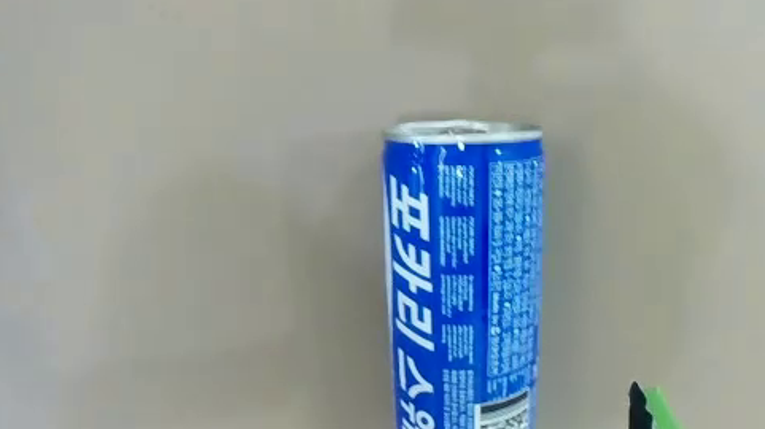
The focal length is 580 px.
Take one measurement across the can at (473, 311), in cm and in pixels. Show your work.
Actual size ≈ 4.8 cm
Opposite edges: (388, 311), (539, 311)
Size in the image = 539 − 388 = 151 px
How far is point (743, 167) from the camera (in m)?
0.208
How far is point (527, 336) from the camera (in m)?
0.179
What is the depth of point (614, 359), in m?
0.235
